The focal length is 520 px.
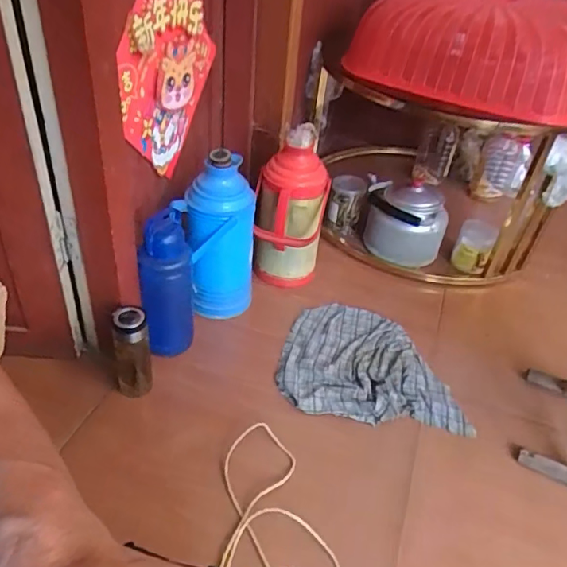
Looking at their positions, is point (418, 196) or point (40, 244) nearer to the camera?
point (40, 244)

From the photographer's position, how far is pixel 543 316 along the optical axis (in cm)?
139.6

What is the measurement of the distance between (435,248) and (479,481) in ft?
1.999

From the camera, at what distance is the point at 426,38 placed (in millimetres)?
1403

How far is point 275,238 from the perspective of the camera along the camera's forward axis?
3.776ft

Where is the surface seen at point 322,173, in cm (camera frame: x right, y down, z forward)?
(8.5, -23.9, 113.2)

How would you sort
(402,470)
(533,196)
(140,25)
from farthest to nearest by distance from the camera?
(533,196)
(402,470)
(140,25)

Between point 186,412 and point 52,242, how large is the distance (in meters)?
0.399

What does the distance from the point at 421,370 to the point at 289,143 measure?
0.560 m

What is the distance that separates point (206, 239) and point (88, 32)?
1.601ft

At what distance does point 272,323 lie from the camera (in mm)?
1192

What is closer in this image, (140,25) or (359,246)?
(140,25)

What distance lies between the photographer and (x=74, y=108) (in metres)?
0.734

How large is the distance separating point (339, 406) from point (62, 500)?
0.849m

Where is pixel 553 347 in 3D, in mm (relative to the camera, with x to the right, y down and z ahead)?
(696, 166, 1356)

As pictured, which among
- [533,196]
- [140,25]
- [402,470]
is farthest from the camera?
[533,196]

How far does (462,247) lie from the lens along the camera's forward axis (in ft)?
4.615

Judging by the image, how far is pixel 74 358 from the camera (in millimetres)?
1052

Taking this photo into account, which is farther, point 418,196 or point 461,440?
point 418,196

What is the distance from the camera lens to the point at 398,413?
102.8cm

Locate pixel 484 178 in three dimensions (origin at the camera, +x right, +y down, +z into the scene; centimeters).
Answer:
(66.6, -34.8, 172.9)

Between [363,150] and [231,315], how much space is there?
3.228 ft

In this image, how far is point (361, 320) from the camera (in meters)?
1.226
